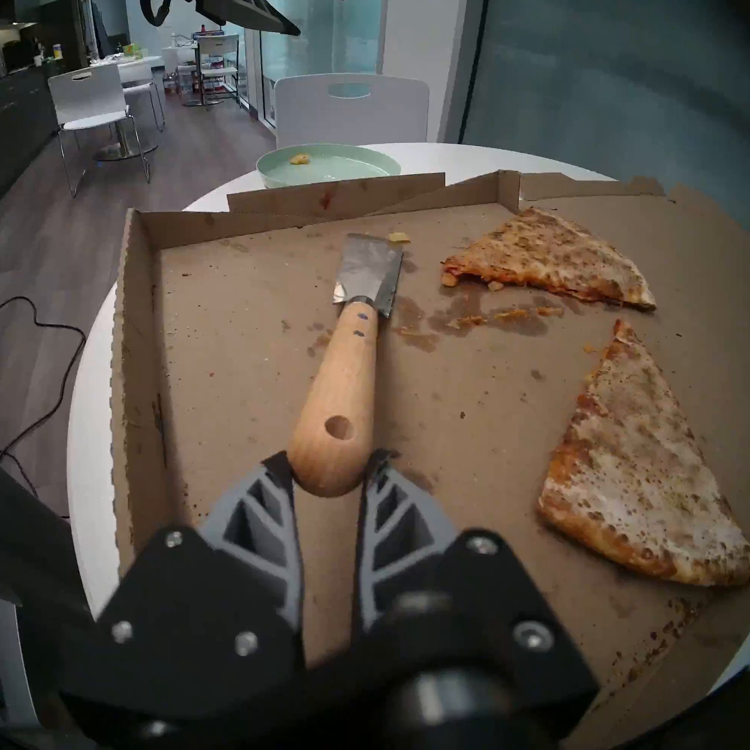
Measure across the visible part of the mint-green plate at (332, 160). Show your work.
Actual size ≈ 17.9 cm
Edge pixels: (257, 169), (387, 156)
Size in pixels = √((387 − 257)² + (169 − 156)²) = 131 px
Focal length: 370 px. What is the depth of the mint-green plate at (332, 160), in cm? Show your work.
Distance = focal length × actual size ÷ size in pixels = 370 × 17.9 ÷ 131 = 50.6 cm
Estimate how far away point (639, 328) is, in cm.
27.3
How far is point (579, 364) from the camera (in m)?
0.241
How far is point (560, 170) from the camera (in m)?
0.571
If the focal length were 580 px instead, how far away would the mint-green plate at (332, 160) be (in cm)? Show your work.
Distance = focal length × actual size ÷ size in pixels = 580 × 17.9 ÷ 131 = 79.3 cm
